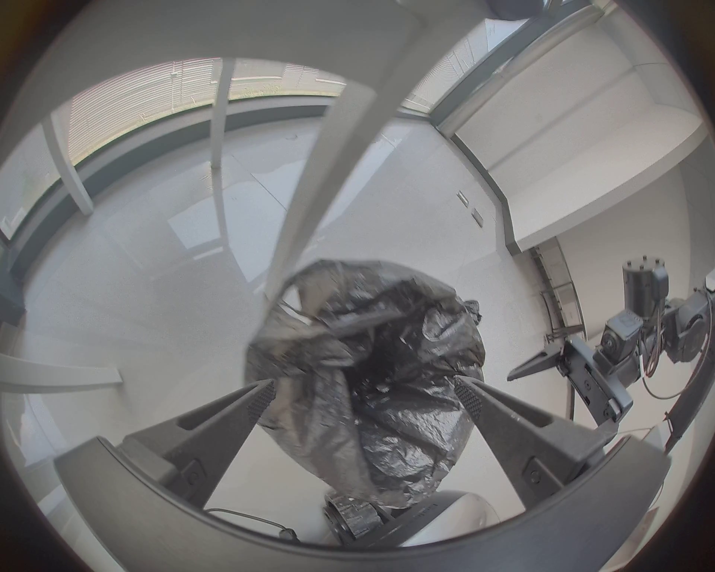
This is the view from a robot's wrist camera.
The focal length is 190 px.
**Next: pixel column 209, row 142 or pixel column 199, row 328, which is closer to the camera?**
Pixel column 199, row 328

**Is distance camera to pixel column 500, row 336 smaller than 50 centimetres?**
No

**Is it more than 80 centimetres from the camera to pixel column 437, row 178?**
Yes

**How far away from the viewer does pixel column 480, row 223 sit? Use cm.**
113.3 centimetres

**Give me the range from the camera to pixel column 518, row 272. Use cm.**
132.4 centimetres

**How far are pixel column 199, row 328 and pixel column 437, row 178 from each other? Use cm.**
128.0 centimetres

**How far into the scene is pixel column 380, row 161, counting from the camera? Use cm.**
74.4 centimetres

**What is the true 3D distance from pixel column 500, row 336 to pixel column 480, row 223? Use cm.**
76.4 centimetres

